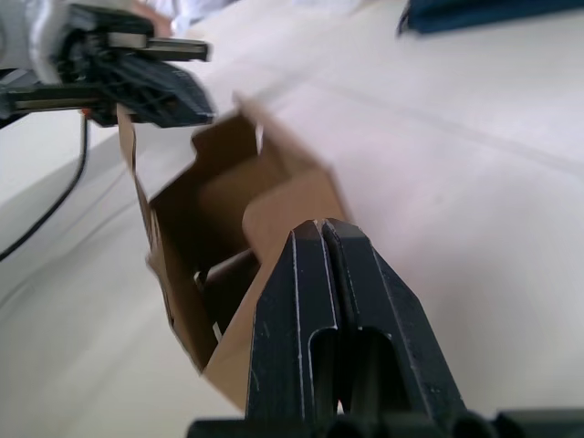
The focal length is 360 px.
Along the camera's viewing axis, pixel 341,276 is 7 cm out.
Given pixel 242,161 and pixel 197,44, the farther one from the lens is pixel 197,44.
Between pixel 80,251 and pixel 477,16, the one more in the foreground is pixel 80,251.
